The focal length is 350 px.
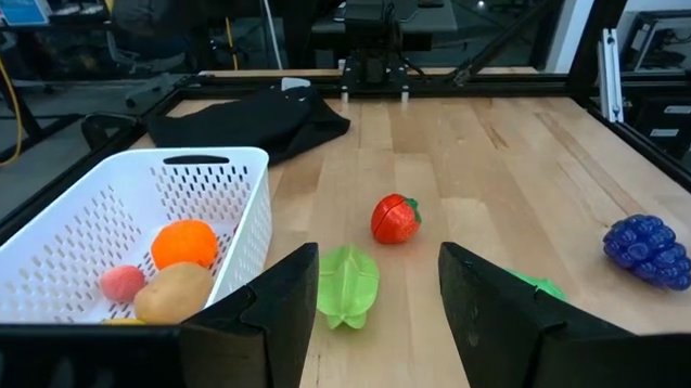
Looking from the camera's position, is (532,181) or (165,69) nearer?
(532,181)

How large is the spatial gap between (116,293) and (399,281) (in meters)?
0.225

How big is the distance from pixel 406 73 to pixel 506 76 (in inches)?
7.54

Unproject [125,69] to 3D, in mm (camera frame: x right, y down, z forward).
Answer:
(-1806, -1018, 2882)

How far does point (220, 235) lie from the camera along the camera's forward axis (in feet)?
1.139

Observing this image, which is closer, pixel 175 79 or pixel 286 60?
pixel 286 60

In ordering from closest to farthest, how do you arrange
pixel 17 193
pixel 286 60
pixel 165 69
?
pixel 286 60
pixel 17 193
pixel 165 69

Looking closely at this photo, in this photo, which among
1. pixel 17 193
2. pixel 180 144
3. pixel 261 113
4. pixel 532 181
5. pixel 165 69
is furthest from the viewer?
pixel 165 69

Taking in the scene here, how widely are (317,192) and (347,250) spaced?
0.144 metres

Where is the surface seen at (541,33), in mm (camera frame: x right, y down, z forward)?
(1851, -1518, 3272)

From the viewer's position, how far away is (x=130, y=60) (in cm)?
276.6

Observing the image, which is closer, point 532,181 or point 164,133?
point 532,181

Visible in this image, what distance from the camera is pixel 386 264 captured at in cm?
31.4

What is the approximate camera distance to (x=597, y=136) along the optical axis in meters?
0.507

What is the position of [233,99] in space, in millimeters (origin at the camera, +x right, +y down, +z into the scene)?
(-208, -177, 657)

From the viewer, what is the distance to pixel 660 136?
0.648 m

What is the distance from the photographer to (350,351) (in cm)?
24.8

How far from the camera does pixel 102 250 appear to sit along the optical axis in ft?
0.980

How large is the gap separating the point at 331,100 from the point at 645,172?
47.5 cm

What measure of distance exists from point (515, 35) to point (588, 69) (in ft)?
0.463

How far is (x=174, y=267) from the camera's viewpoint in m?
0.262

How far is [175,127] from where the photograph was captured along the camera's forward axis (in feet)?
1.716

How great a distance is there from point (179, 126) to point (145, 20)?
31.9 centimetres
